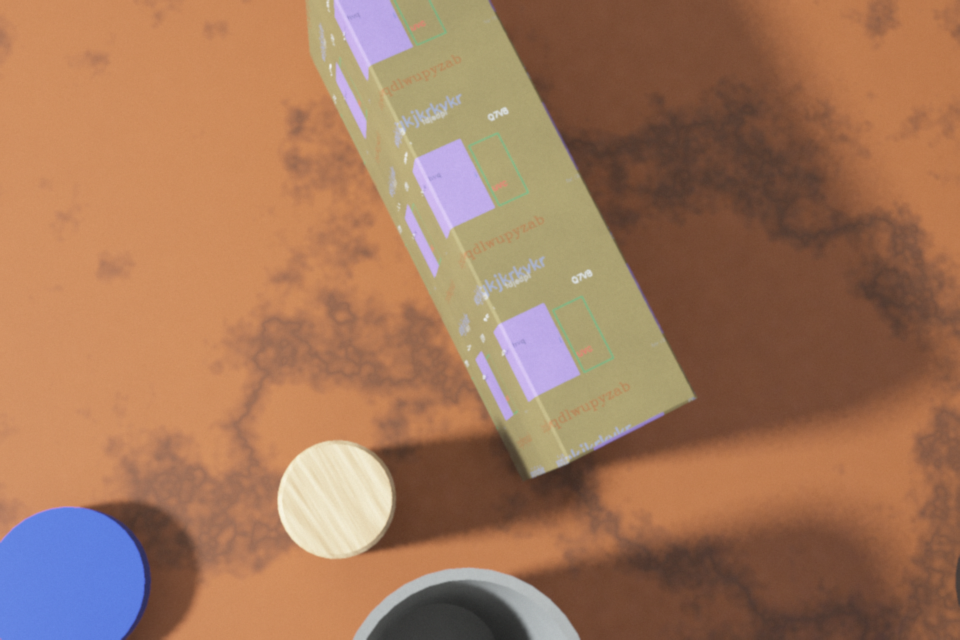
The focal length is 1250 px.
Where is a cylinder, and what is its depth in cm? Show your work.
Location: (336, 499)
Edge pixels: (295, 541), (378, 457)
Size in the image = sqrt((378 - 295)^2 + (541 - 457)^2) = 118 px
Physical size ≈ 3.4 cm
Depth = focal length * physical size / size in the image = 1250 * 3.4 / 118 = 36.0 cm
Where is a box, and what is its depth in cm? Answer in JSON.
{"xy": [497, 224], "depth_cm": 35.1}
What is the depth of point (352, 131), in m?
0.438
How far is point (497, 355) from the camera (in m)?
0.369
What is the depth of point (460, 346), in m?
0.427
